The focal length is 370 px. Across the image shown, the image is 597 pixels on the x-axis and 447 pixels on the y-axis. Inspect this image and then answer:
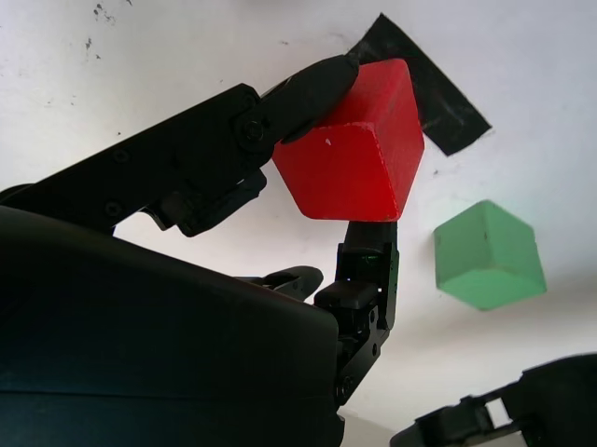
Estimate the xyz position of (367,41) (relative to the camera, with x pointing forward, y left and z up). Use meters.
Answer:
(0.173, -0.029, 0.087)

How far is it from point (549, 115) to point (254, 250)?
24.9cm

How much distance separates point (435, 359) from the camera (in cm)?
47.6

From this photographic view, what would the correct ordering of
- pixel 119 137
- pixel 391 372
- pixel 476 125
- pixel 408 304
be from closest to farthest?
pixel 476 125
pixel 119 137
pixel 408 304
pixel 391 372

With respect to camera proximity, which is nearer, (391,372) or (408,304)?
(408,304)

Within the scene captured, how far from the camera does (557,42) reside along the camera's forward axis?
0.158 meters

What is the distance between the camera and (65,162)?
0.292 meters

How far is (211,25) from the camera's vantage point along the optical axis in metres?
0.181

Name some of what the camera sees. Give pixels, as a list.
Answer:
- red block (349, 157)

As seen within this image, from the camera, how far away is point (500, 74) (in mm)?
173

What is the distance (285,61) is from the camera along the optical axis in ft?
0.619

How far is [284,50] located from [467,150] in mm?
116

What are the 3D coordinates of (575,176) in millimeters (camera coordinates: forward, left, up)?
(210, -155, 28)

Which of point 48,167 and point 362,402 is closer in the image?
point 48,167

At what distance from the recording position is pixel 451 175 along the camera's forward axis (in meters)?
0.227

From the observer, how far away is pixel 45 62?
218 mm

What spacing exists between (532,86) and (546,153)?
0.045 m

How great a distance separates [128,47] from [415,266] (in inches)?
10.27
